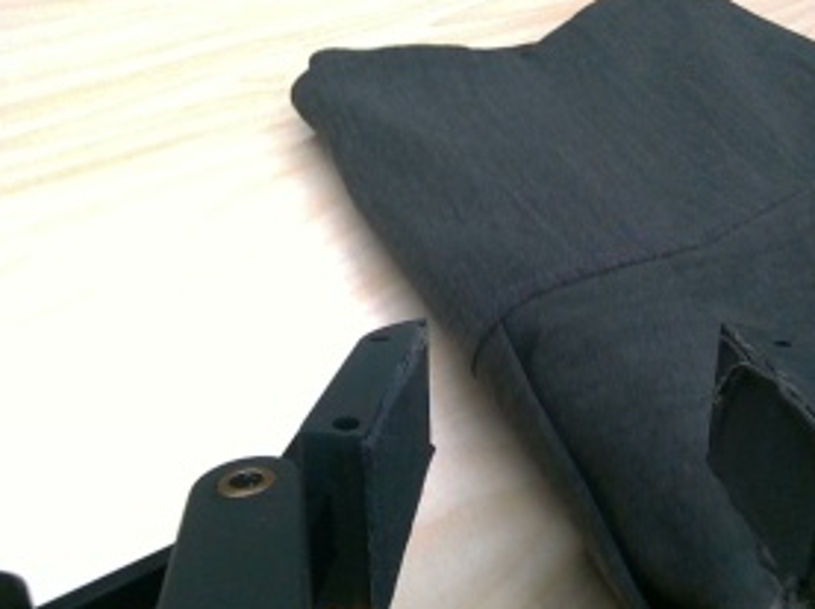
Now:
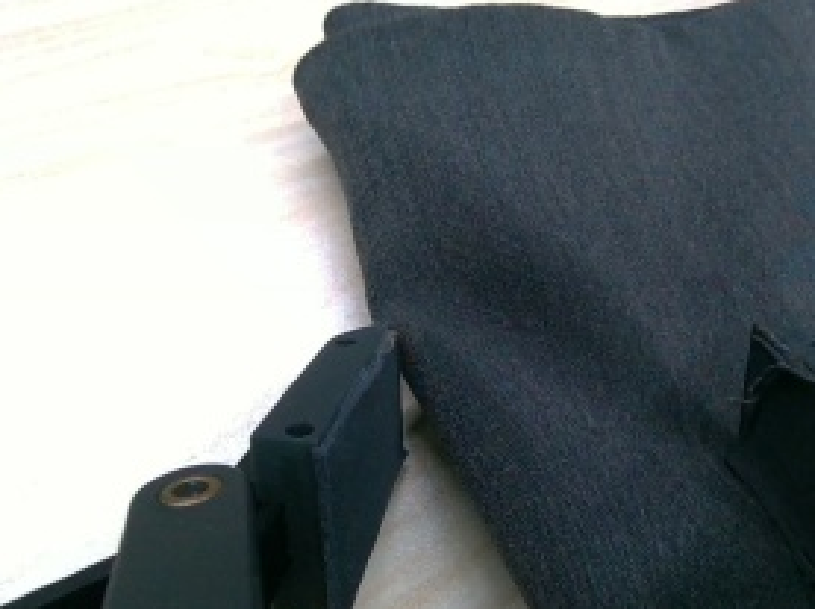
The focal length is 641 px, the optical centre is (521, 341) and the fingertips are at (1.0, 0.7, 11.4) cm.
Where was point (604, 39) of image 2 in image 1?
[481, 65]
